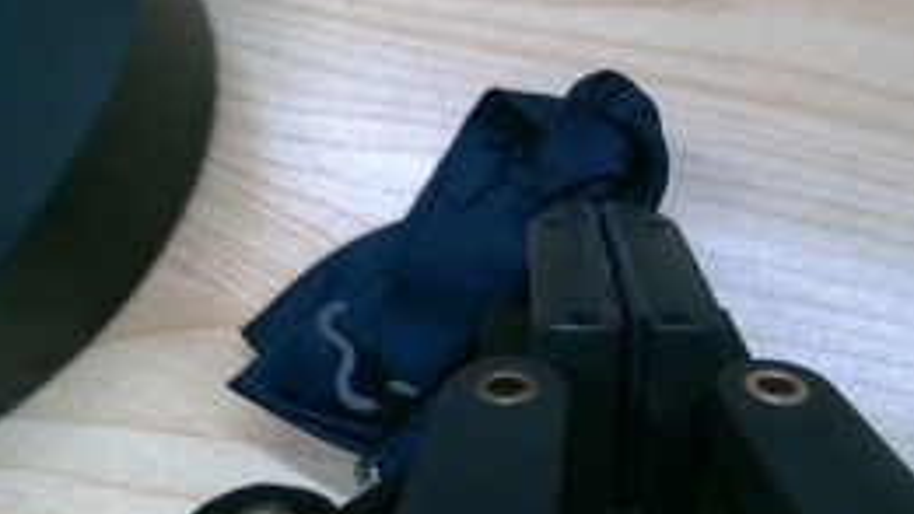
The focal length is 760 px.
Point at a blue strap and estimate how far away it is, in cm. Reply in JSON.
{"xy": [362, 337], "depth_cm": 9.9}
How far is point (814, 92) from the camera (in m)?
0.15
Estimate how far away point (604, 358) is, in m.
0.08
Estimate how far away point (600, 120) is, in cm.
12.8
